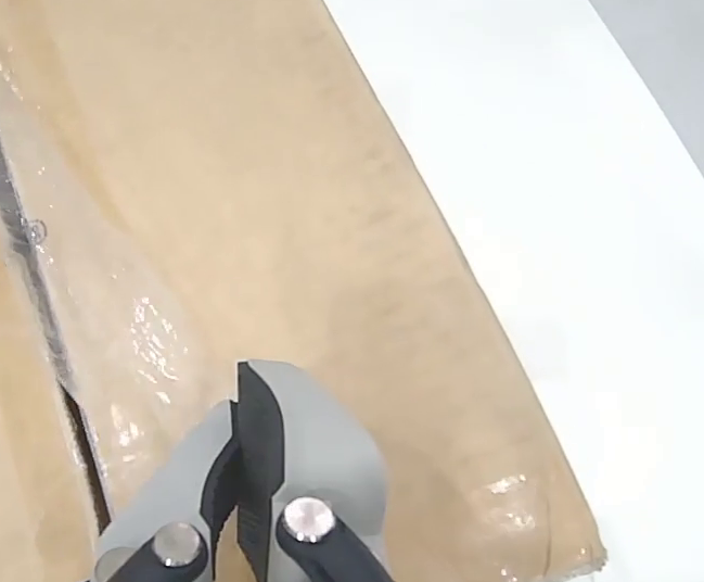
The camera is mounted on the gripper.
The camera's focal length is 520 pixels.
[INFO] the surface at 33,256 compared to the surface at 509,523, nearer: the surface at 509,523
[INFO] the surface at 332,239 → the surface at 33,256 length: 9.7 centimetres
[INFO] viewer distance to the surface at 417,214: 15.7 centimetres
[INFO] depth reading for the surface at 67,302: 15.3 centimetres
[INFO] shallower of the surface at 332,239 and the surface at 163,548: the surface at 163,548
